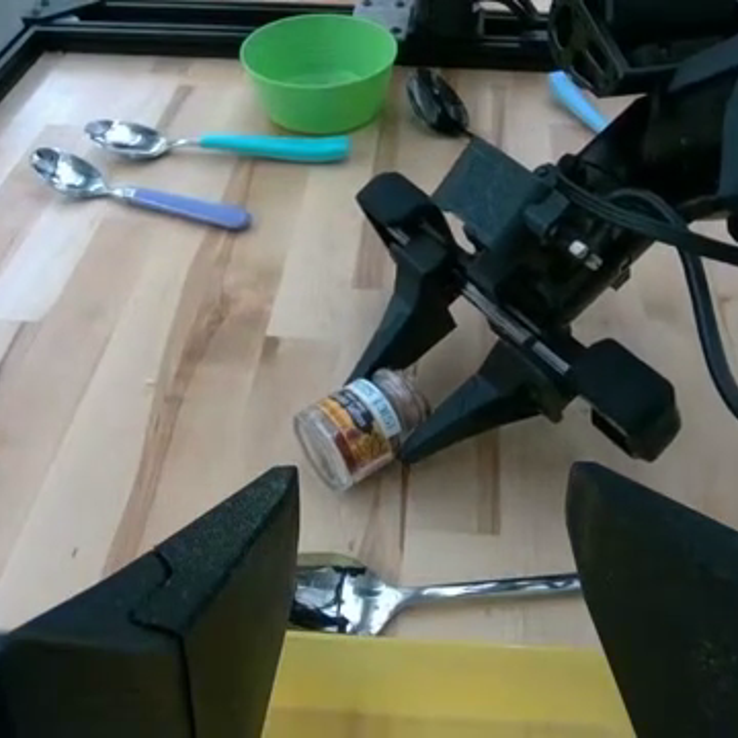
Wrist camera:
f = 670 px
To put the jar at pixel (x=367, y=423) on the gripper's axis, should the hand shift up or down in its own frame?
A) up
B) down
B) down
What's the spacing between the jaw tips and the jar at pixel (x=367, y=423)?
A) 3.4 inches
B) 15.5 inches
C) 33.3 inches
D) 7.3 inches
D) 7.3 inches
